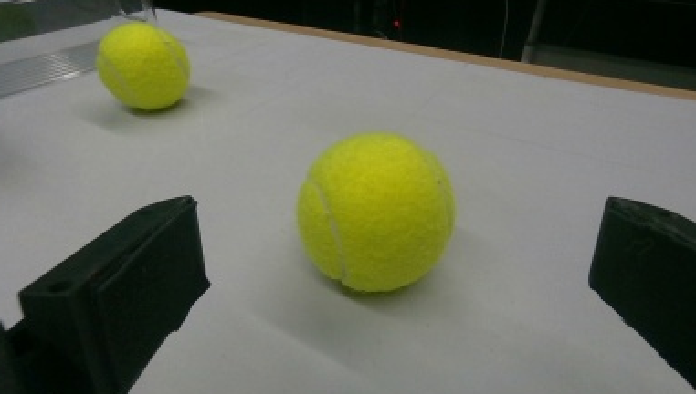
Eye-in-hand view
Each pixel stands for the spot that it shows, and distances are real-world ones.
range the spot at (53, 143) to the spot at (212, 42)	250 millimetres.
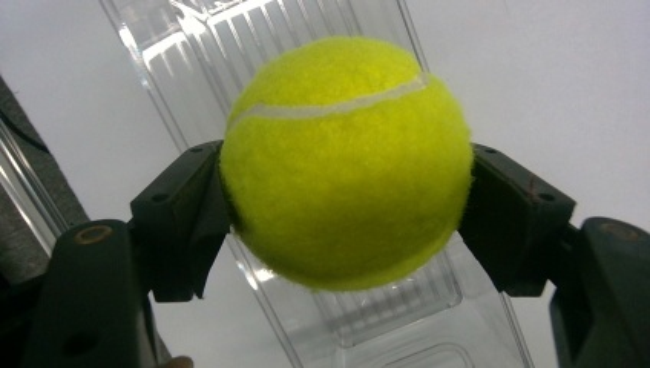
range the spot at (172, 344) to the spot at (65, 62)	188 millimetres.
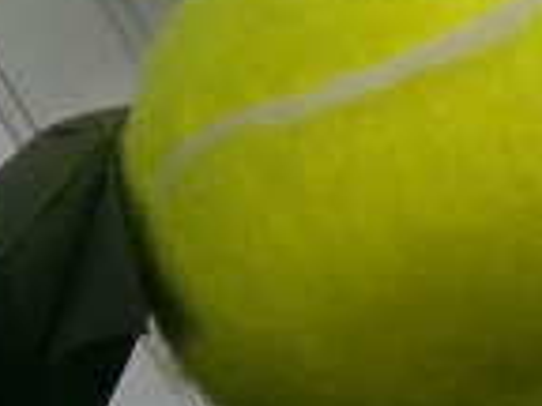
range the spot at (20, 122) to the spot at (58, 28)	24 millimetres.
